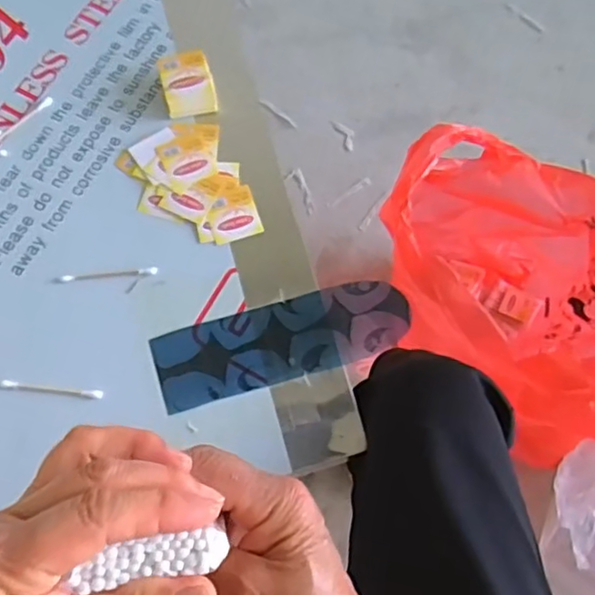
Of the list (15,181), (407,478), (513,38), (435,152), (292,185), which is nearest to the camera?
(407,478)

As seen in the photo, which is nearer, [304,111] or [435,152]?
[435,152]

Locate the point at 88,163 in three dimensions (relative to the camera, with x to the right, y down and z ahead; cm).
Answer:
(-17.2, -11.1, 50.5)

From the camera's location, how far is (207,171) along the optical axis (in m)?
0.500

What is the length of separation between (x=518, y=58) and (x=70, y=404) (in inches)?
40.27

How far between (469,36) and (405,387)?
2.941 feet

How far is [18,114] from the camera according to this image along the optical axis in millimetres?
518

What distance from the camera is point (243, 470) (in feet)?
0.888

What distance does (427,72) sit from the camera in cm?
109.0

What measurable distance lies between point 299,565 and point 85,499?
0.093m

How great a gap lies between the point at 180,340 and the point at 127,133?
0.617 feet

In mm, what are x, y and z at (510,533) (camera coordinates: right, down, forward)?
(131, 145, 375)

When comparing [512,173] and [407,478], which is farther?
[512,173]

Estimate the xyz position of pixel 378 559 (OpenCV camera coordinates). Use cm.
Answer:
(5.4, 17.4, 40.8)

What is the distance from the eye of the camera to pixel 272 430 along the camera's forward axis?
17.22 inches

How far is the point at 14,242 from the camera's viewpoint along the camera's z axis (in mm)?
480

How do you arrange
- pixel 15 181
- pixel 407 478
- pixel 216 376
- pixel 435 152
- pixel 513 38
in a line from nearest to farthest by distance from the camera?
pixel 407 478, pixel 216 376, pixel 15 181, pixel 435 152, pixel 513 38

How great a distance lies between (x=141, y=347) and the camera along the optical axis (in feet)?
1.485

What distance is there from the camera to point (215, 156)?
506 mm

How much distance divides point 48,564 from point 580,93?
116.7cm

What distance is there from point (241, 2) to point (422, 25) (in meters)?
0.326

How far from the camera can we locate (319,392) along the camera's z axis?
0.445m

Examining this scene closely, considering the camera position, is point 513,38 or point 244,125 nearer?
point 244,125
